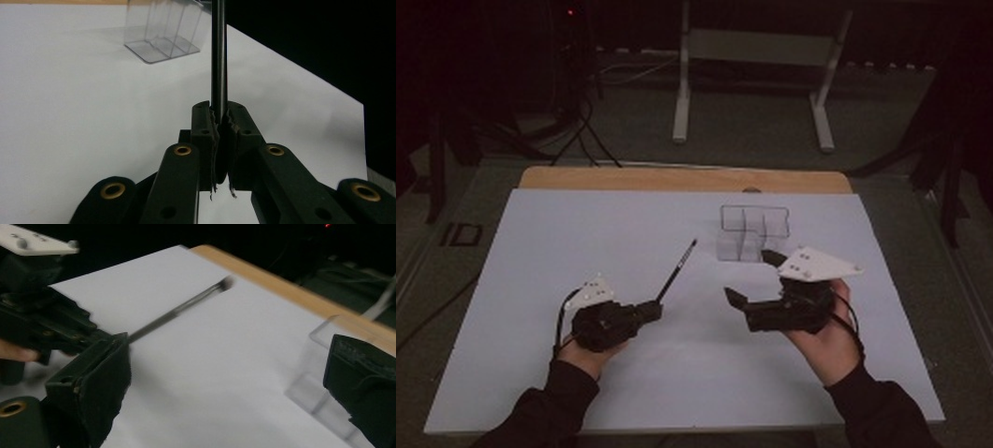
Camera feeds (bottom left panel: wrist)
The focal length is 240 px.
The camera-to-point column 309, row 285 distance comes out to 1766 mm.
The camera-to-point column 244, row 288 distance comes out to 490 mm.
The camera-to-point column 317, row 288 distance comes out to 1733 mm.
